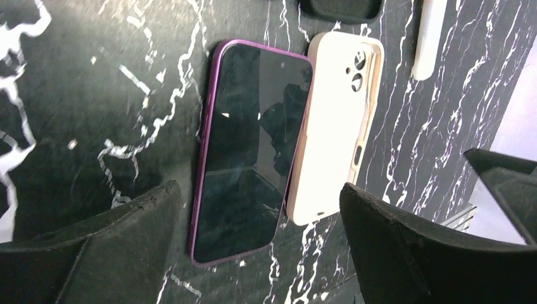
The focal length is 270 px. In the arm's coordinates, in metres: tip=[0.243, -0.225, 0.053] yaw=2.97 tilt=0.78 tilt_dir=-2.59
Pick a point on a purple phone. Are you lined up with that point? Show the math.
Purple phone: at (261, 75)
Spot straight below the gripper: (230, 167)
Offset right in the image ≈ 0.022 m
Offset up in the image ≈ 0.055 m
Image right, in the arm's axes = (cos(yaw), sin(yaw)) = (cos(2.97), sin(2.97)) = (-0.985, 0.171)
Image up, in the arm's axes = (-sin(yaw), cos(yaw)) = (-0.171, -0.985)
Move = offset right × image right + offset up × image up = 0.022 × (-0.985, 0.171) + 0.055 × (-0.171, -0.985) = (-0.031, -0.050) m
Target = tip + move = (0.243, -0.225) + (-0.031, -0.050) = (0.212, -0.275) m
Length of the move = √((-0.031)² + (-0.050)²) = 0.059 m
Lined up (within 0.02 m)? 0.059 ≥ 0.02, so no
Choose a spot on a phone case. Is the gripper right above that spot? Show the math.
Phone case: at (346, 55)
Spot straight below the gripper: (230, 167)
Offset right in the image ≈ 0.107 m
Offset up in the image ≈ 0.064 m
Image right, in the arm's axes = (cos(yaw), sin(yaw)) = (cos(2.97), sin(2.97)) = (-0.985, 0.171)
Image up, in the arm's axes = (-sin(yaw), cos(yaw)) = (-0.171, -0.985)
Move = offset right × image right + offset up × image up = 0.107 × (-0.985, 0.171) + 0.064 × (-0.171, -0.985) = (-0.116, -0.045) m
Target = tip + move = (0.243, -0.225) + (-0.116, -0.045) = (0.127, -0.270) m
Length of the move = √((-0.116)² + (-0.045)²) = 0.124 m
Lined up (within 0.02 m)? 0.124 ≥ 0.02, so no
